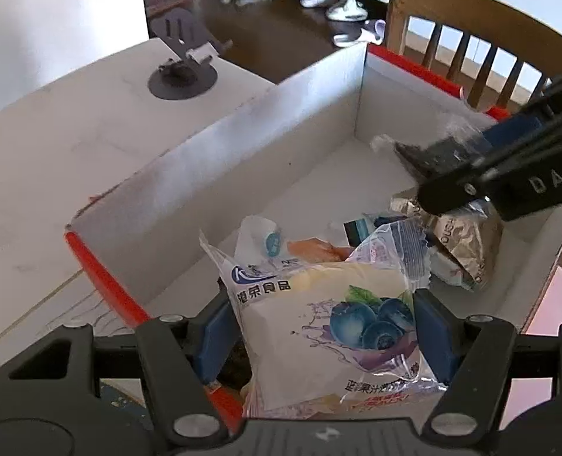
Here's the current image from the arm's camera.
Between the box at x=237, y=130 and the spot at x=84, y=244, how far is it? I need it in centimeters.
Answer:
It comes to 12.7 centimeters.
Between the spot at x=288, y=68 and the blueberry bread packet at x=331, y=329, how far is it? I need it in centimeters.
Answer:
It comes to 187.1 centimeters.
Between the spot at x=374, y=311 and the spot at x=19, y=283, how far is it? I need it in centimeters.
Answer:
It comes to 31.1 centimeters.
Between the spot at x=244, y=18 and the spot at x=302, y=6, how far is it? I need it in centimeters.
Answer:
It comes to 35.9 centimeters.
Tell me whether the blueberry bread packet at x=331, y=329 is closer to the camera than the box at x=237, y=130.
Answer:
Yes
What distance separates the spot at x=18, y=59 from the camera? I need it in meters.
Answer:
Around 0.975 meters.
